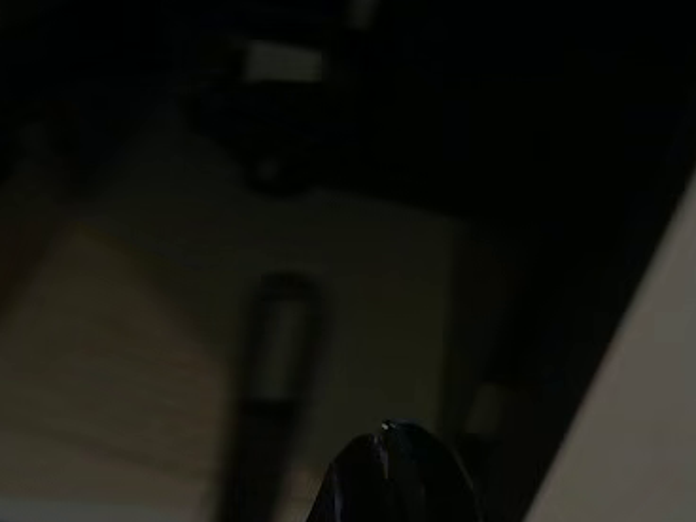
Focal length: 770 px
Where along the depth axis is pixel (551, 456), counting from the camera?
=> Looks like 0.582 meters.
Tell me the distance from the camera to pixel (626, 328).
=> I'd say 0.513 meters.
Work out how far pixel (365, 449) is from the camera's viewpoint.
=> About 0.094 meters from the camera.
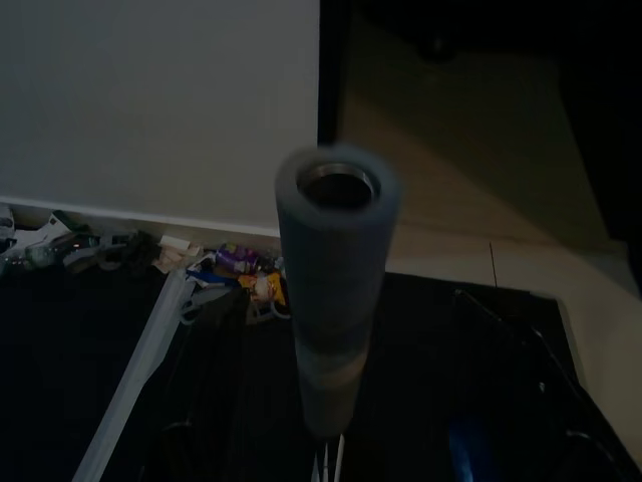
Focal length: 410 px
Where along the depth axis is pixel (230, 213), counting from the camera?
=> Looks like 0.596 meters.
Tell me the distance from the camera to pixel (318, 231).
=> I'd say 0.071 meters.
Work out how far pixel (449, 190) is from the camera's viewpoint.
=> About 0.781 meters from the camera.
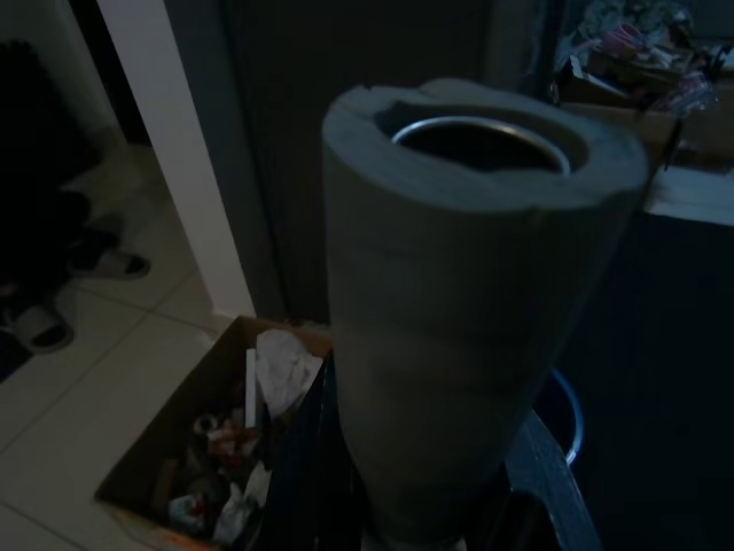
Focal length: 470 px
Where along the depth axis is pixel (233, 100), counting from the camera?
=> Looks like 0.627 meters.
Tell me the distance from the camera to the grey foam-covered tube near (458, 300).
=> I'd say 0.049 meters.
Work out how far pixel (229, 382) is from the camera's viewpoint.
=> About 0.747 meters from the camera.
